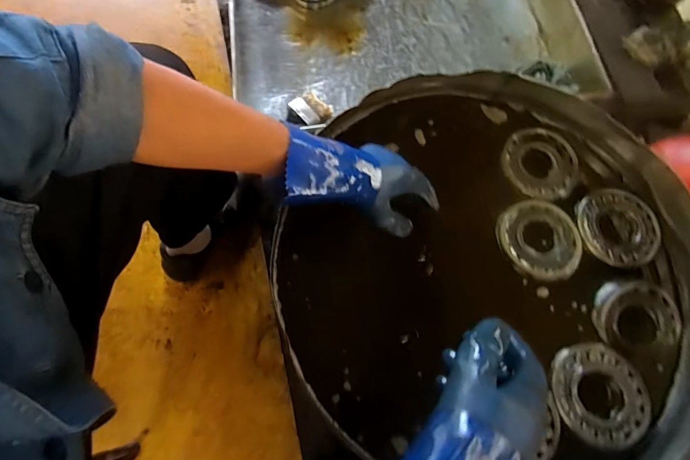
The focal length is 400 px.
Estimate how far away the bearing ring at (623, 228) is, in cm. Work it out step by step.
Endpoints: (577, 228), (660, 228)
True size ~ 12.2 cm
Apparent size = 660 - 577 = 83 px
Distance = focal length * true size / apparent size = 400 * 12.2 / 83 = 58.8 cm
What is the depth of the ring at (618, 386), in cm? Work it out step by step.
Endpoints: (601, 343), (601, 450)
True size ~ 13.8 cm
Apparent size = 450 - 343 = 107 px
Distance = focal length * true size / apparent size = 400 * 13.8 / 107 = 51.6 cm
